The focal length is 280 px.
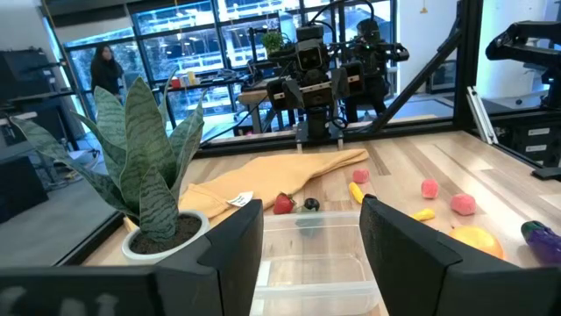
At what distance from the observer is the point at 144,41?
13.132 feet

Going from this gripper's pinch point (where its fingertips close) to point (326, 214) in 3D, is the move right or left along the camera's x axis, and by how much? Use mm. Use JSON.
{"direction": "right", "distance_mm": 43}

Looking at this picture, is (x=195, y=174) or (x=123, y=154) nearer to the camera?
(x=123, y=154)

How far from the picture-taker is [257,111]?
6.658ft

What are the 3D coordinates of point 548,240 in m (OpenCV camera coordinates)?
(0.274, 0.081, 0.291)

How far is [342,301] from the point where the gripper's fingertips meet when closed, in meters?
0.205

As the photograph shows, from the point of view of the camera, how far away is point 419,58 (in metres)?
3.858

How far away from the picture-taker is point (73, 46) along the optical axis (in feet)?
12.943

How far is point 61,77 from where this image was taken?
372.7 centimetres

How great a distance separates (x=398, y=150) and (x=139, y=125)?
0.561 meters

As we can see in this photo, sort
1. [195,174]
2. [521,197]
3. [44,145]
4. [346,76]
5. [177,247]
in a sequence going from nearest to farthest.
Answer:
1. [44,145]
2. [177,247]
3. [521,197]
4. [346,76]
5. [195,174]

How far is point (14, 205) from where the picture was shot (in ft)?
8.797

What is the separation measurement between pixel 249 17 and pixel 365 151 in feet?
12.184

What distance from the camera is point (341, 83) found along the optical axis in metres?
0.541

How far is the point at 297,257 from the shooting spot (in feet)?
1.191

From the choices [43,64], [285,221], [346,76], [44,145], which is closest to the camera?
[44,145]

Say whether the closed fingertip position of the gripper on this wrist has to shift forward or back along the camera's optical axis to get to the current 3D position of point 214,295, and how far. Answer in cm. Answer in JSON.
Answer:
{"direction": "back", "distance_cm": 5.4}

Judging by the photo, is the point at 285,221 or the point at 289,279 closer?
the point at 289,279

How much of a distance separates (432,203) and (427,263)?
420 mm

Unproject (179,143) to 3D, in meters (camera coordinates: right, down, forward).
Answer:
(-0.119, -0.020, 0.323)

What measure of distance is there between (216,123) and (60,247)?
7.179ft

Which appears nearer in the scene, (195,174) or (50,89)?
(195,174)

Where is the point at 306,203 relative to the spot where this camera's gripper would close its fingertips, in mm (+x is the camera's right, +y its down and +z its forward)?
(26, 47, 342)

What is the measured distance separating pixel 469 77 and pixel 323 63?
377mm

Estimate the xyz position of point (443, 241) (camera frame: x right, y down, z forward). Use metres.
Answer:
(0.039, 0.020, 0.068)

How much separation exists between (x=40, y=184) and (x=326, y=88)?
3.515 meters

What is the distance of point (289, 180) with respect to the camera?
548mm
